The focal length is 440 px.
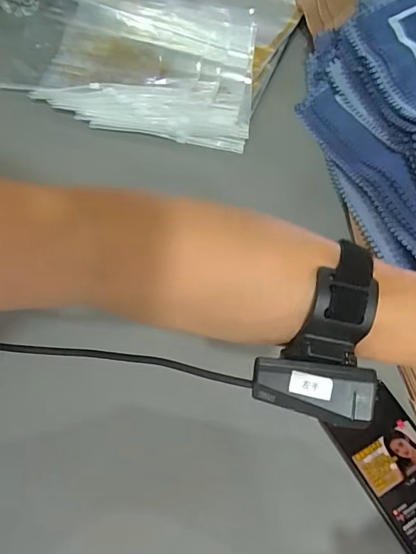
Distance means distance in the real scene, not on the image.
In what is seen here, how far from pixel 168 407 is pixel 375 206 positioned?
33.0cm

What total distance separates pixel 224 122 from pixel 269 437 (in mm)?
386

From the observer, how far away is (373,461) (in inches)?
14.92

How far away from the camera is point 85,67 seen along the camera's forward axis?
63.2 cm

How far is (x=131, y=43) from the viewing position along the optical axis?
2.120 ft

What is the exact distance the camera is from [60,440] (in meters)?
0.387

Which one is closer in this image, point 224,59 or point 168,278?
point 168,278

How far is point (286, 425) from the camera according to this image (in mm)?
393

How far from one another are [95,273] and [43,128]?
0.437 m

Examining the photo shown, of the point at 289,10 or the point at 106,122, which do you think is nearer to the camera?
the point at 106,122

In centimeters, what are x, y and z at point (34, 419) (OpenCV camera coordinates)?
(-15.6, 13.3, 39.3)

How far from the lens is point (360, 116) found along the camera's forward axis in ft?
1.908

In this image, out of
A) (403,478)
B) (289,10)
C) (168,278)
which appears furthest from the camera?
(289,10)

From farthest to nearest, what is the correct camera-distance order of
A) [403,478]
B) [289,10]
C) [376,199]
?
[289,10] > [376,199] > [403,478]

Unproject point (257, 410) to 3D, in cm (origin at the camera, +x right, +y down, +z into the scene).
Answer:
(4.8, 12.9, 39.9)

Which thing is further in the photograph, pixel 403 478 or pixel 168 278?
pixel 403 478

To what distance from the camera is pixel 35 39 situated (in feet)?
2.244

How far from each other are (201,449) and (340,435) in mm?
129

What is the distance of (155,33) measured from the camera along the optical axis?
0.668 metres

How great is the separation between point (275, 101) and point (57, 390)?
486 mm

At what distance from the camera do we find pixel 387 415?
40.1 centimetres

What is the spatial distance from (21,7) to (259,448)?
2.312ft

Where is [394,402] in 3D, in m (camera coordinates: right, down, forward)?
(0.183, 0.127, 0.410)
